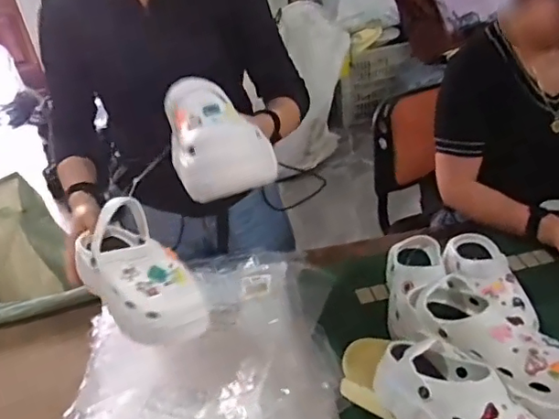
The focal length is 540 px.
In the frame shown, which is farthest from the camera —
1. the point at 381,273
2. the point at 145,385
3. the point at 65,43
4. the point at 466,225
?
the point at 466,225

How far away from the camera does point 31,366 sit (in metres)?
1.299

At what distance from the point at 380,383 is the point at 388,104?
109.3 centimetres

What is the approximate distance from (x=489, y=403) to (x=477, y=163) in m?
0.705

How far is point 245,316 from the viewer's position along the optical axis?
97.9cm

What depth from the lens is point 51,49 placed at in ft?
3.301

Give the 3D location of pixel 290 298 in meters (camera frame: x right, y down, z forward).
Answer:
(0.021, 0.168, 1.017)

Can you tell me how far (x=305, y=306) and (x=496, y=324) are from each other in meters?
0.366

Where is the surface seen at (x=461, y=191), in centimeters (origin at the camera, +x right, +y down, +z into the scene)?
(43.1, -4.2, 128.8)

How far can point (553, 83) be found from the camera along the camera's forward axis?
121.5 centimetres

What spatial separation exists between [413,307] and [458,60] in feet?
2.155

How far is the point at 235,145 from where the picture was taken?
1.993ft

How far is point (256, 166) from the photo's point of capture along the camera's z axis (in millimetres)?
625

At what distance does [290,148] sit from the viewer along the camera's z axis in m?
2.766

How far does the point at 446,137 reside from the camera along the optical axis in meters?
1.337

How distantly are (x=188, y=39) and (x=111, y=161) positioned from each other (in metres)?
0.299

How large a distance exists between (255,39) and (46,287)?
0.969 metres

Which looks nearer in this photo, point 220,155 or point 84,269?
point 220,155

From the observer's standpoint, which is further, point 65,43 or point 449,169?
point 449,169

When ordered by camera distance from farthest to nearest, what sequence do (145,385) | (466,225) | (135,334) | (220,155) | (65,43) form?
(466,225), (65,43), (145,385), (135,334), (220,155)

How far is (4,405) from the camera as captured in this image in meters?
1.260

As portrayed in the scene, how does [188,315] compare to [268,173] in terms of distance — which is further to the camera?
[188,315]

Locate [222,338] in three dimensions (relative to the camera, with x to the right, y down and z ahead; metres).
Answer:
(-0.099, 0.225, 0.945)
